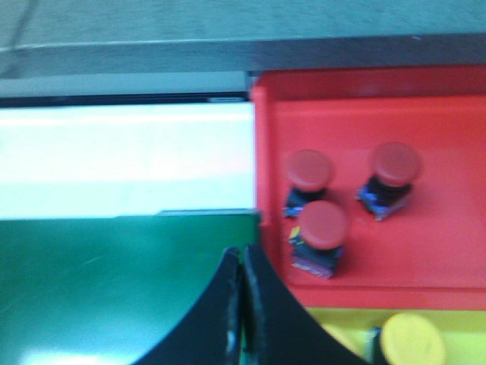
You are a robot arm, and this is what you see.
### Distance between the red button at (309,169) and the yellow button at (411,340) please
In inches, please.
about 5.3 inches

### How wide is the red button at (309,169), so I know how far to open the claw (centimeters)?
about 3.7 centimeters

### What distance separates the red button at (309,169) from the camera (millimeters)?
about 296 millimeters

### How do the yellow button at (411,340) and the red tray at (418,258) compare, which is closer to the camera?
the yellow button

